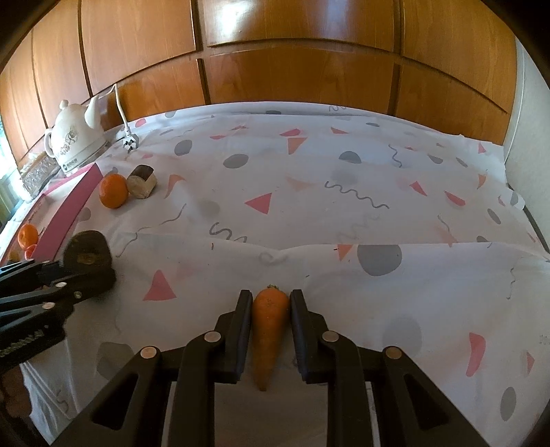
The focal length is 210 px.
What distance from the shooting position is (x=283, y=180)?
0.689 ft

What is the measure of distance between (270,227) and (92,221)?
0.204 m

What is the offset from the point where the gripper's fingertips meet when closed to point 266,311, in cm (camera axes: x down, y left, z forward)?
(0.0, 0.3, -2.5)

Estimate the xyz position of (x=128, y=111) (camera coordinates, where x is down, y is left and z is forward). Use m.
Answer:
(-0.332, 0.368, 0.379)

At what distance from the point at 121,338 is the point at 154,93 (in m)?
0.506

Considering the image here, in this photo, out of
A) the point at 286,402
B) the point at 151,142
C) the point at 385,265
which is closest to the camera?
the point at 286,402

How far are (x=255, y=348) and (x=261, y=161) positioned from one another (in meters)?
0.204

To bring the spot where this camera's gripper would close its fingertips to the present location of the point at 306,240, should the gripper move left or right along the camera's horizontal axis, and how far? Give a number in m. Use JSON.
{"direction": "right", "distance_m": 0.026}

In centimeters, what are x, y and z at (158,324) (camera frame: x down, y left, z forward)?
(5.3, 7.0, 11.1)

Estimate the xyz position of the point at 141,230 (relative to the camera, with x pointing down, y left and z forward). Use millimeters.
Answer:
(-9, 118, 169)

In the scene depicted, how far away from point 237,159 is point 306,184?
0.317 ft

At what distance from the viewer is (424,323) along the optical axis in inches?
4.04

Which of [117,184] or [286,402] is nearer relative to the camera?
[286,402]

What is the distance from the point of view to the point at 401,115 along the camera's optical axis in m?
0.317

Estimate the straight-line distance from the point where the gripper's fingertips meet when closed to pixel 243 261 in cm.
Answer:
3.3

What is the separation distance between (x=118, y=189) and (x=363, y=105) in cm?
43.1

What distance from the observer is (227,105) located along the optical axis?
356 mm

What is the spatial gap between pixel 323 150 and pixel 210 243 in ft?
0.615

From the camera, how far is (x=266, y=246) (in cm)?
15.4

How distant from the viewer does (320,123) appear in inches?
12.19

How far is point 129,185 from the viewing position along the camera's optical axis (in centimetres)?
18.9

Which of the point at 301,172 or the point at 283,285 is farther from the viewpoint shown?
the point at 301,172

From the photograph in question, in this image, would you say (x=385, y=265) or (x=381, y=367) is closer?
(x=381, y=367)

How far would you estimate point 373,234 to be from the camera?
0.512 feet

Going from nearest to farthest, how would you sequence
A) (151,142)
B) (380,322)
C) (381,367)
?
(381,367), (380,322), (151,142)

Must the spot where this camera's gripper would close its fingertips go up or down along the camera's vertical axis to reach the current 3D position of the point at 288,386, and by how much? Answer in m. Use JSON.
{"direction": "down", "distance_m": 0.038}

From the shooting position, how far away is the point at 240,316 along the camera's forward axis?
3.65 inches
